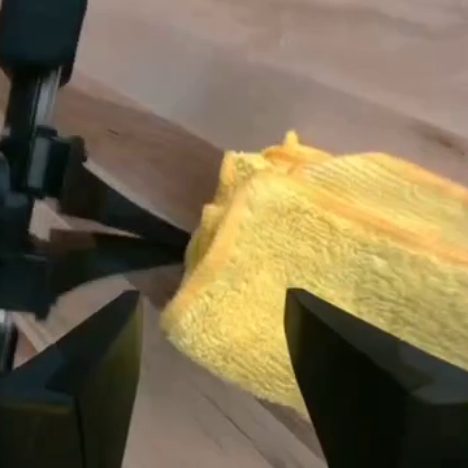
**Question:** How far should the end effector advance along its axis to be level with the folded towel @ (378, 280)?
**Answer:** To be level with the folded towel @ (378, 280), the gripper must still advance 0.036m.

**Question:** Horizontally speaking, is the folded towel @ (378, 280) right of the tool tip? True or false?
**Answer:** True.

